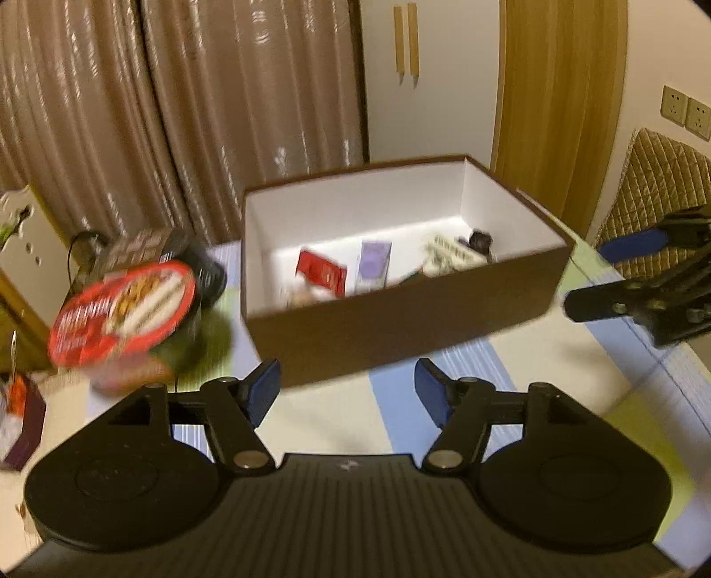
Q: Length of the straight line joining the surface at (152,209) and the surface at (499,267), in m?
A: about 1.42 m
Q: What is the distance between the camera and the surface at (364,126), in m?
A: about 1.29 m
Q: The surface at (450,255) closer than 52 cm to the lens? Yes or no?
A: yes
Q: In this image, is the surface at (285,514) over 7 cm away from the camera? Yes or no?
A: no
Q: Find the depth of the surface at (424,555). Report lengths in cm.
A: about 4 cm
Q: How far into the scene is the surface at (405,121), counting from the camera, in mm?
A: about 954 mm
